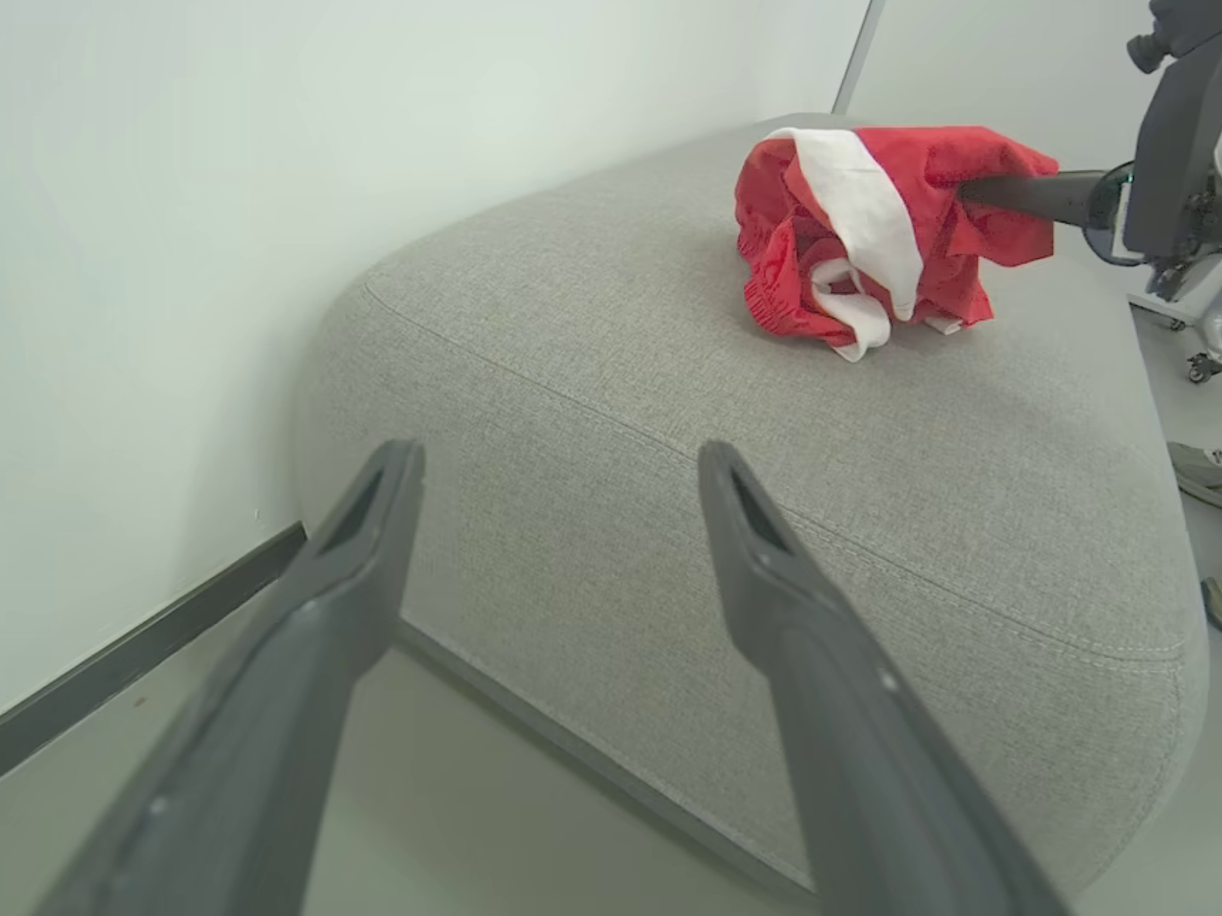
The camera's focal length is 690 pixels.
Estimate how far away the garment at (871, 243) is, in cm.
39.6
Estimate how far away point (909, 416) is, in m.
0.38
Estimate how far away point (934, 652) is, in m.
0.32
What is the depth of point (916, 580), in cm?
32.0
